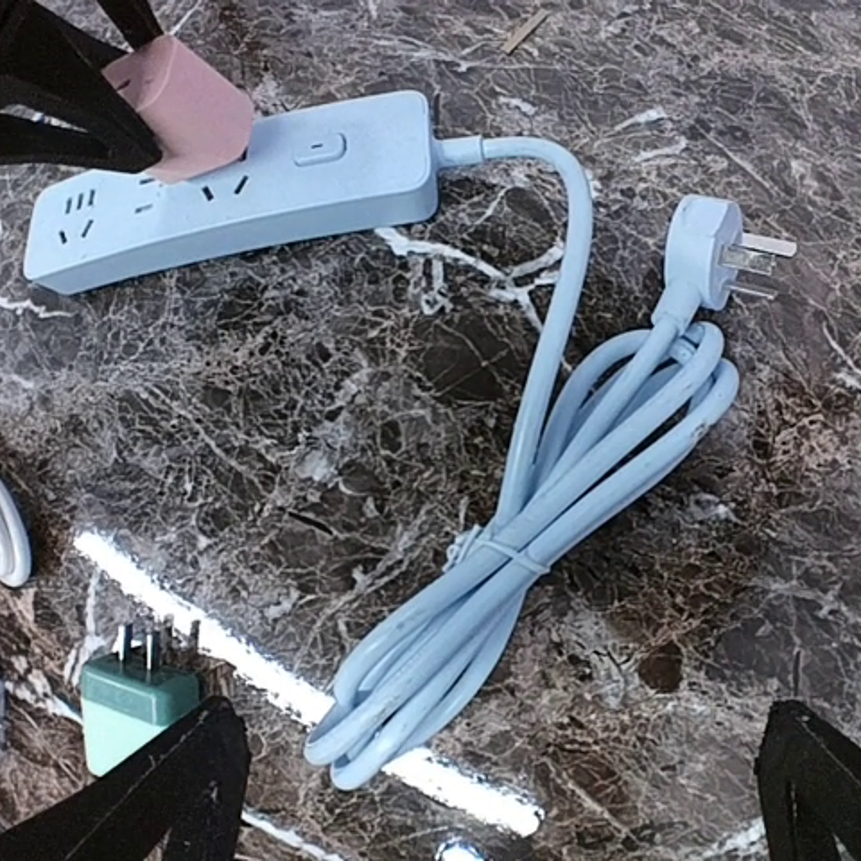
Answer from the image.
[request] Operator question: how far should I jog the arm left/right and up/down to center on the power strip at [334, 169]?
[reply] left: 0.057 m, then up: 0.086 m
[request] I need the approach-axis distance from the fingertips to the green plug at [131, 695].
[reply] roughly 0.050 m
[request] Please report the distance between the fingertips and the pink plug at [200, 115].
[reply] roughly 0.181 m
[request] The green plug at [131, 695]: left or right of the hand?
[reply] left
[request] how far do the fingers have to go forward to get to the power strip at [334, 169]
[reply] roughly 0.144 m
